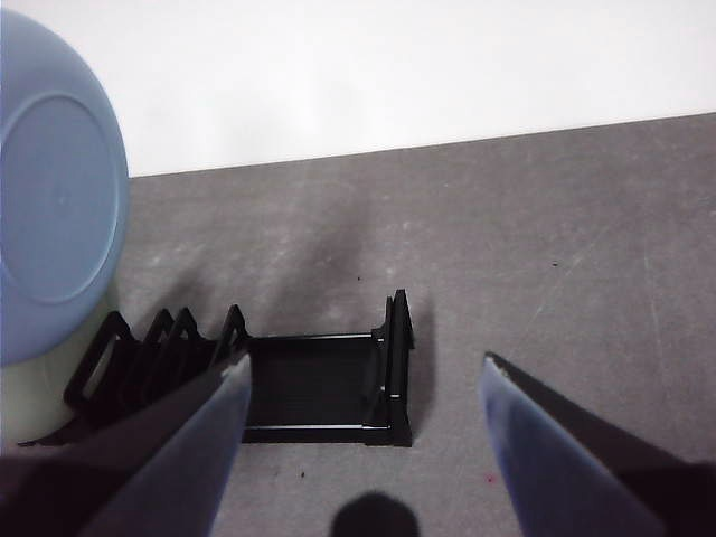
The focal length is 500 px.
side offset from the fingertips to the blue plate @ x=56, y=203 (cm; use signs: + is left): 18.6
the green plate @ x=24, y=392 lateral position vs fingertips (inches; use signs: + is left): 10.9
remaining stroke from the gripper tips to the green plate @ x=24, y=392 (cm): 22.9
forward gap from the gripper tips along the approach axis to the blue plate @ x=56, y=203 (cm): 18.2
